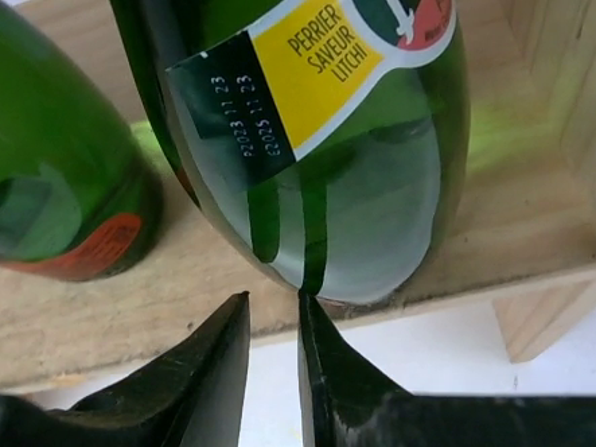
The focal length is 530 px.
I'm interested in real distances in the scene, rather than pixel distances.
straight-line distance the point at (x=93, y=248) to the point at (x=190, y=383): 104 millimeters
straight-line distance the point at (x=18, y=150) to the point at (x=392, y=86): 97 millimeters
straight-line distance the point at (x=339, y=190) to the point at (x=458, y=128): 32 millimeters
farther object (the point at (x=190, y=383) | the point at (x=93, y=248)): The point at (x=93, y=248)
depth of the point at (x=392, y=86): 100 millimeters
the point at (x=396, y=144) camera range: 109 millimeters
